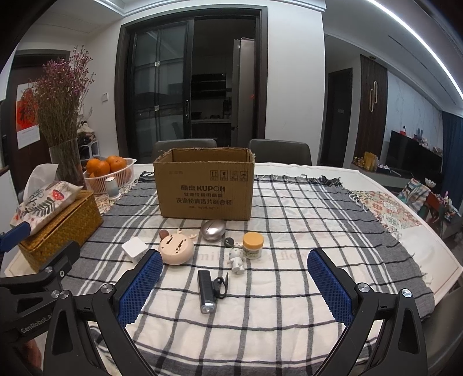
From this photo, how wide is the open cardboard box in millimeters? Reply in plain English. Something like 226 mm.
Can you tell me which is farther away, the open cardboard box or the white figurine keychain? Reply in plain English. Farther: the open cardboard box
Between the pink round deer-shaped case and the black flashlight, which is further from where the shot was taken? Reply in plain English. I think the pink round deer-shaped case.
